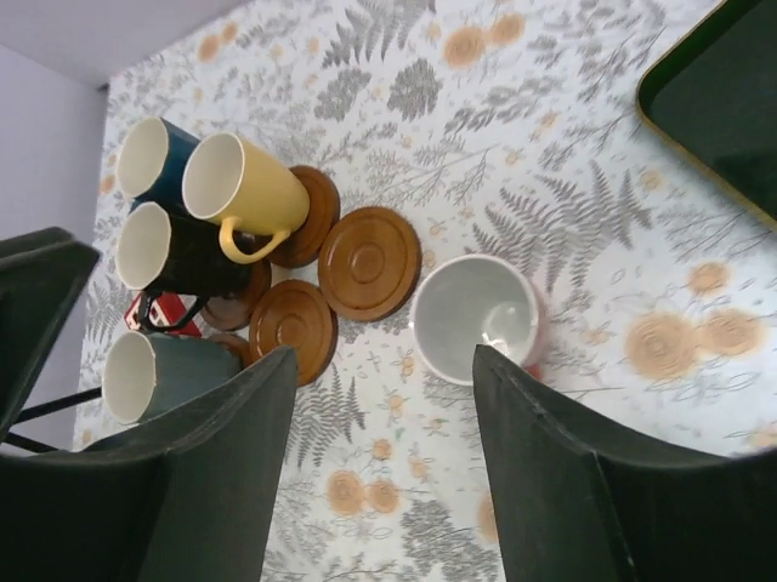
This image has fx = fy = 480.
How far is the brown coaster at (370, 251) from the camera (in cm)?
45.5
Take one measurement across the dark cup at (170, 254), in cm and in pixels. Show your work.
Real size ~ 11.5 cm
Opposite edges: (140, 205), (202, 306)
Size in pixels = sqrt((202 - 140)**2 + (306 - 205)**2) = 119 px
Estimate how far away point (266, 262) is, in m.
0.517
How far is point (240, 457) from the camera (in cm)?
9.5
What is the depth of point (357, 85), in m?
0.498
